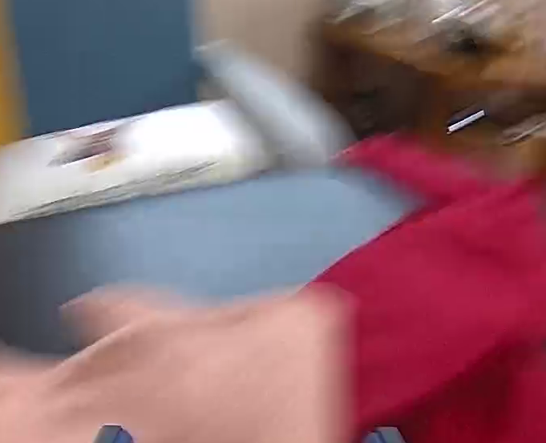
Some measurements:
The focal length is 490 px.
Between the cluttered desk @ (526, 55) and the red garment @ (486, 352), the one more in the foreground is the red garment.
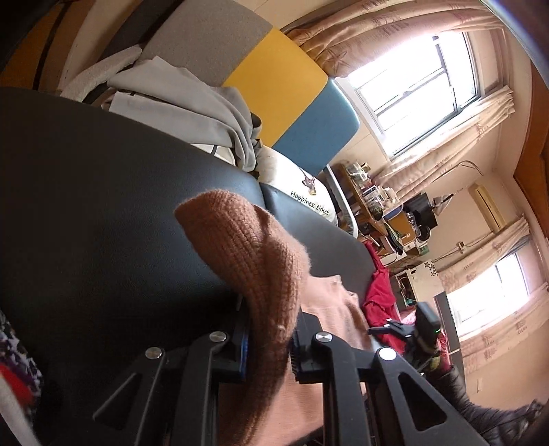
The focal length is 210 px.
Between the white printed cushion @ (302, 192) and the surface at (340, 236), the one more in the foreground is the surface at (340, 236).
